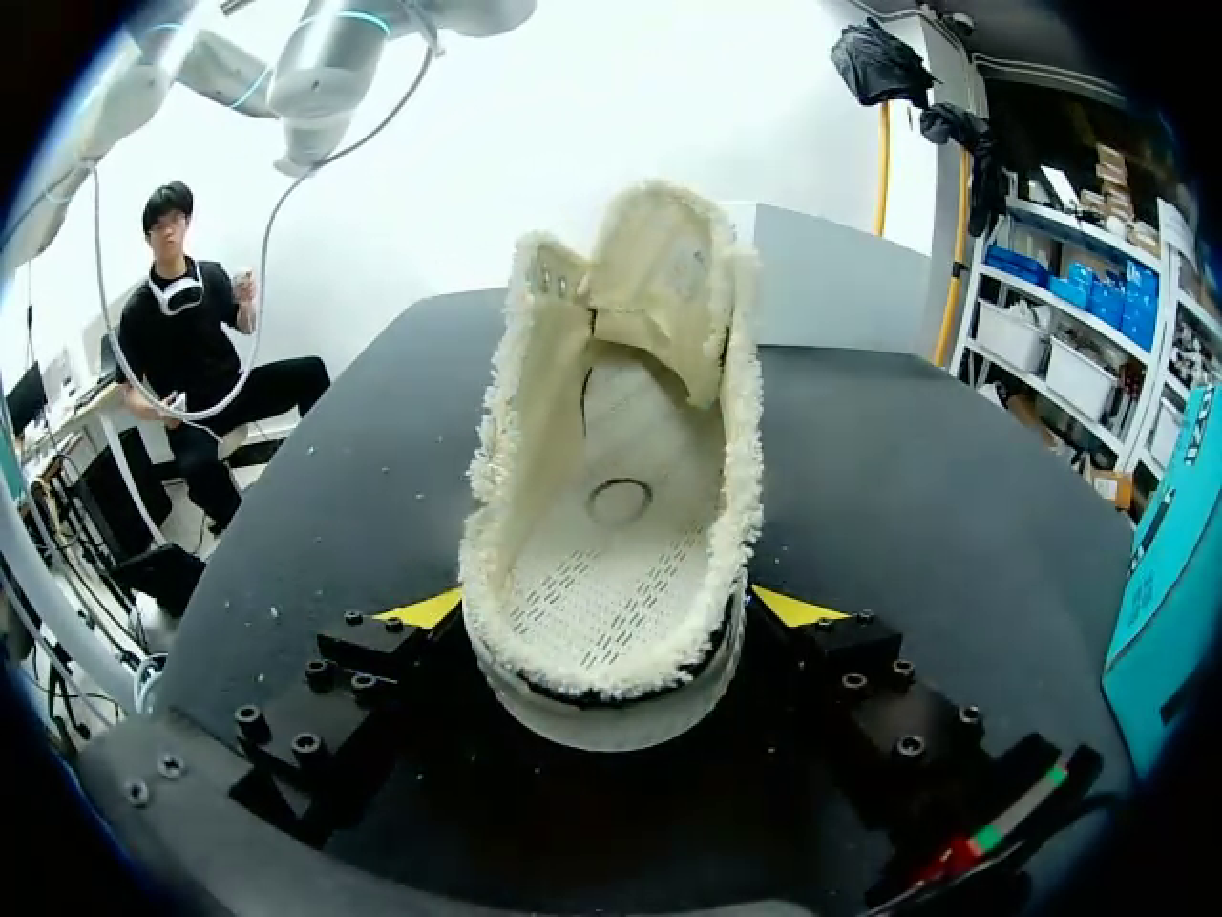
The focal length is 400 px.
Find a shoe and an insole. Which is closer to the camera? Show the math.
Shoe: at (617, 469), depth ≈ 16.8 cm
Insole: at (608, 572), depth ≈ 11.9 cm
Depths: 11.9 < 16.8
Closer to the camera: insole
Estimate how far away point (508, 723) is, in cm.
8.7
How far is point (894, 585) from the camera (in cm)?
12.5
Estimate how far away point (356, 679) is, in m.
0.058
